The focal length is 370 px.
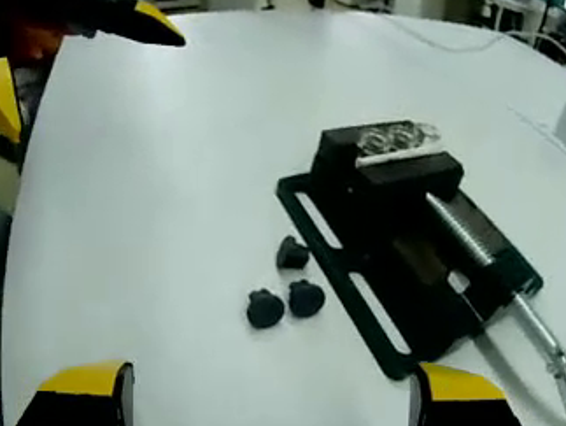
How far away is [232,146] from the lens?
0.289 metres

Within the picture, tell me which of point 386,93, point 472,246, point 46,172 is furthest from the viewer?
point 386,93

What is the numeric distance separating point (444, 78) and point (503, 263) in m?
0.402

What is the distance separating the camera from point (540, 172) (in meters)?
0.325

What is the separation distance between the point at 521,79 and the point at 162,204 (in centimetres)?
67.4

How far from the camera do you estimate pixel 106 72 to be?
0.378 m

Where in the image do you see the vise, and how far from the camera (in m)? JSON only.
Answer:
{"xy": [403, 228], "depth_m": 0.204}

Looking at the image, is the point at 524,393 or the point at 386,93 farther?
the point at 386,93

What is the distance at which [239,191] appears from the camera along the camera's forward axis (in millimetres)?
250

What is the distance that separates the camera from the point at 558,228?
0.857 feet

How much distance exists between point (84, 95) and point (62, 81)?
62 millimetres

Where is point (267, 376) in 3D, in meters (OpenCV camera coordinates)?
(-0.007, 0.075, 0.160)

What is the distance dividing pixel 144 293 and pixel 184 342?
0.036 m

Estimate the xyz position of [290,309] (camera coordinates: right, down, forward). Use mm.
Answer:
(4, 50, 188)

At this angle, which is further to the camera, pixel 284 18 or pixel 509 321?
pixel 284 18

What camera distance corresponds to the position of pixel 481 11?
3398 millimetres

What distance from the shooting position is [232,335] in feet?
0.568

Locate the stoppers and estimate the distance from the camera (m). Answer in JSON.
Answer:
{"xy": [309, 300], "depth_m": 0.182}

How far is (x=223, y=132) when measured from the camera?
11.91 inches
